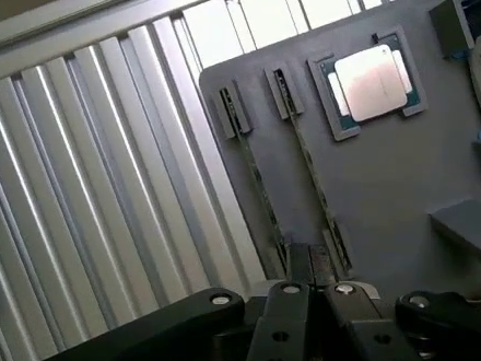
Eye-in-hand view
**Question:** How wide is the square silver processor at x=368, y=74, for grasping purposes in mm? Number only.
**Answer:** 38

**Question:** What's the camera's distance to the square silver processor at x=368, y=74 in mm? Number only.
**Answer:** 275

